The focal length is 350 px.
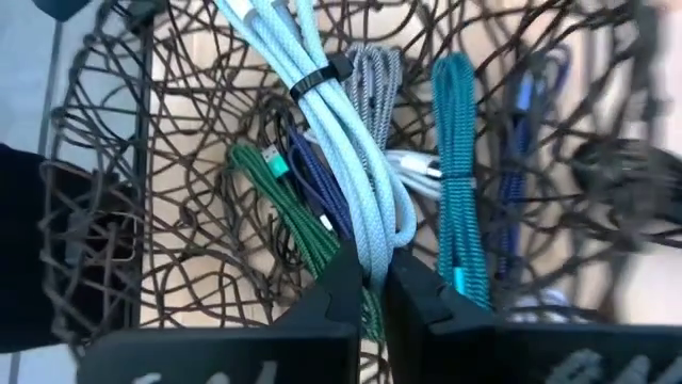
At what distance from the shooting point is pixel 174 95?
13.58 inches

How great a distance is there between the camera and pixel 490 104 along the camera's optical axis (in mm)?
229

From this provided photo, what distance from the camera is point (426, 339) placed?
63mm

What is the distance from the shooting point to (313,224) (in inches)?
8.63

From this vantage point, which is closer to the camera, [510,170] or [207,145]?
[510,170]

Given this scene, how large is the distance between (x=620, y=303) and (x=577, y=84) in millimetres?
130

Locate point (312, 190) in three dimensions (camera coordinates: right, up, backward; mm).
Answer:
(-16, 2, -221)

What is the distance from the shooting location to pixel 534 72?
211mm

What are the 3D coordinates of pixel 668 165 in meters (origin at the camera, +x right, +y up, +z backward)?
(0.176, 0.015, -0.182)

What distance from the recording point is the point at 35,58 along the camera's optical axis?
80.17 inches

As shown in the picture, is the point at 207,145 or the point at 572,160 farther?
the point at 207,145

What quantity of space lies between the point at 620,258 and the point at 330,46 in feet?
0.78

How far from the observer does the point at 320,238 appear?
0.713 ft

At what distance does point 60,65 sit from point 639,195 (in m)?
2.56

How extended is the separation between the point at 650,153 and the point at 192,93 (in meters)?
0.35

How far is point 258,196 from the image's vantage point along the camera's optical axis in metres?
0.28
